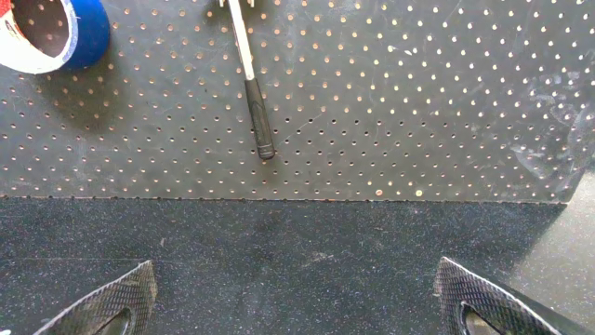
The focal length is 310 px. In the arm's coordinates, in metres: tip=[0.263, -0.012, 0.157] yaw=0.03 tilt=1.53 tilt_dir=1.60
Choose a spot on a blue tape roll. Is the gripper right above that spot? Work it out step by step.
Blue tape roll: pixel (51, 33)
Where the gripper would land: below the image
Offset right in the image ≈ -0.240 m
Offset up in the image ≈ 0.241 m
Image right, in the arm's axes = (cos(yaw), sin(yaw)) = (cos(0.03), sin(0.03)) = (1.000, 0.030)
Image up, in the arm's axes = (-sin(yaw), cos(yaw)) = (-0.030, 1.000)
Move = offset right × image right + offset up × image up = -0.240 × (1.000, 0.030) + 0.241 × (-0.030, 1.000) = (-0.247, 0.234) m
Goal = tip + move = (0.263, -0.012) + (-0.247, 0.234) = (0.016, 0.222) m
Distance to move = √((-0.247)² + 0.234²) = 0.340 m
Lined up (within 0.02 m)? 0.340 ≥ 0.02, so no
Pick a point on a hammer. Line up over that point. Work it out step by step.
Hammer: pixel (251, 79)
Where the gripper would land: below the image
Offset right in the image ≈ -0.049 m
Offset up in the image ≈ 0.240 m
Image right, in the arm's axes = (cos(yaw), sin(yaw)) = (cos(0.03), sin(0.03)) = (1.000, 0.030)
Image up, in the arm's axes = (-sin(yaw), cos(yaw)) = (-0.030, 1.000)
Move = offset right × image right + offset up × image up = -0.049 × (1.000, 0.030) + 0.240 × (-0.030, 1.000) = (-0.056, 0.239) m
Goal = tip + move = (0.263, -0.012) + (-0.056, 0.239) = (0.207, 0.227) m
Distance to move = √((-0.056)² + 0.239²) = 0.245 m
Lined up to begin with (within 0.02 m)? 0.245 ≥ 0.02, so no
